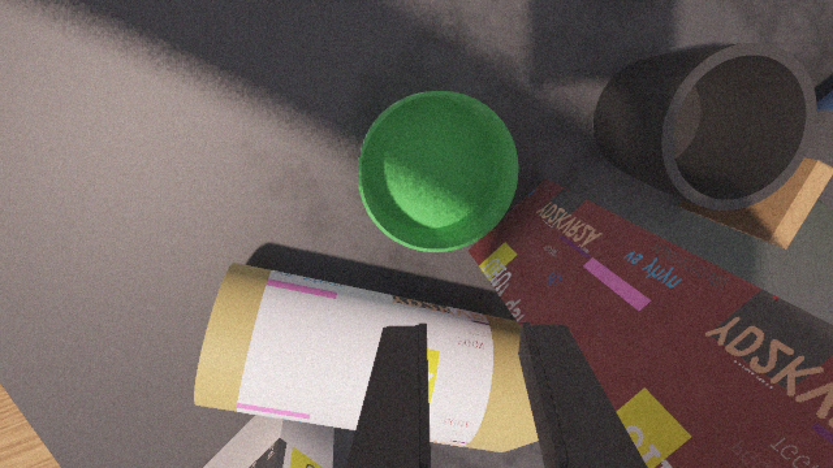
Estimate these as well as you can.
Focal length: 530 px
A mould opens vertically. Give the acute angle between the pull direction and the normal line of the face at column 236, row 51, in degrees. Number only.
0
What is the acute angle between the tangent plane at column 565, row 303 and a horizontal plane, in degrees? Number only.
90
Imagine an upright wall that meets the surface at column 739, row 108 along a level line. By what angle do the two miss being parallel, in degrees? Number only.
3
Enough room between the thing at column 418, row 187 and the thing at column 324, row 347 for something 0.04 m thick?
no
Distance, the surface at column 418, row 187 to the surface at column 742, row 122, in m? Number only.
0.13
